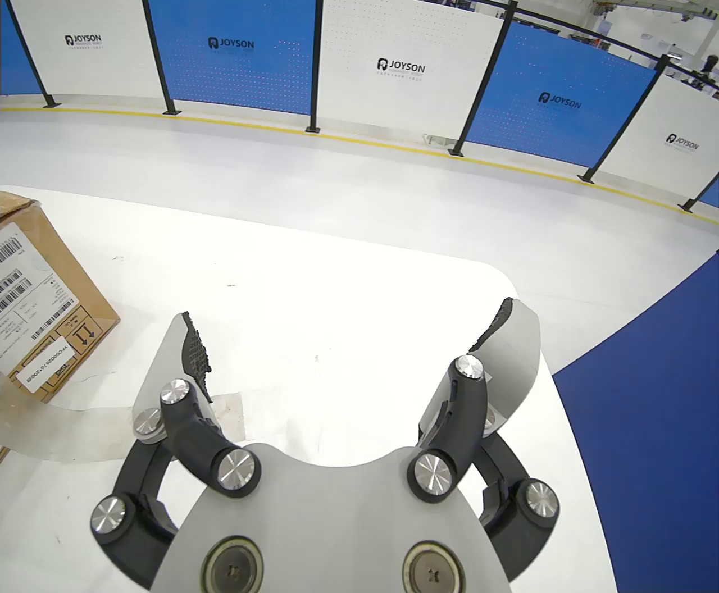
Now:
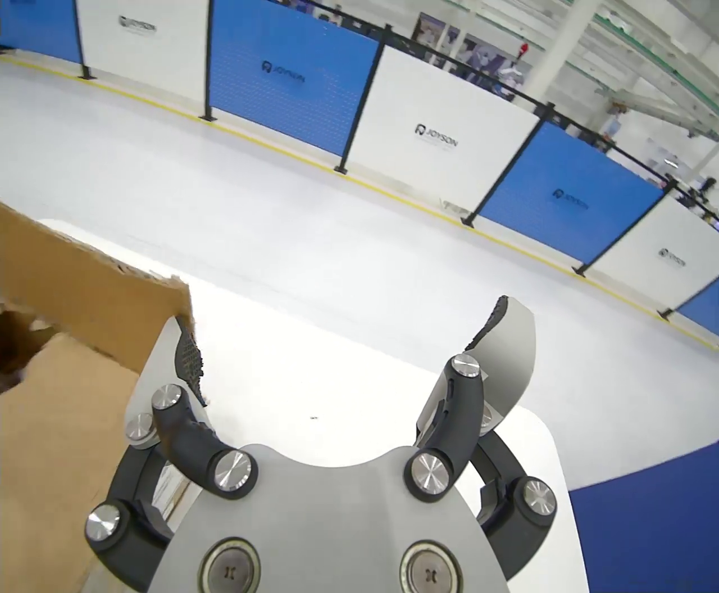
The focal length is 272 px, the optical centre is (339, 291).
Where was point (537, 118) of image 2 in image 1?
[501, 20]
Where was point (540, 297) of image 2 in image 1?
[544, 210]
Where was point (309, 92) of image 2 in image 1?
[261, 57]
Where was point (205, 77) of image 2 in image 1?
[159, 72]
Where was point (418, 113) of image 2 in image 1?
[376, 47]
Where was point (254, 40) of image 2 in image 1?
[194, 20]
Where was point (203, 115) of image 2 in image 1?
[167, 111]
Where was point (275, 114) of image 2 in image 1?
[234, 90]
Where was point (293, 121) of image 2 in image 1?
[253, 92]
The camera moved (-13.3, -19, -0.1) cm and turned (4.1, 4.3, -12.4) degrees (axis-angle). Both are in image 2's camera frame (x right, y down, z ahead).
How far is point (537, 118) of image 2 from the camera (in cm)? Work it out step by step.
Match in image 1: (501, 20)
Lens distortion: too large to triangulate
Depth by eye ~ 203.9 cm
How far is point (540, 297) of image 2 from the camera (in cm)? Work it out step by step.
Match in image 1: (544, 210)
Lens distortion: too large to triangulate
Depth by eye ~ 214.7 cm
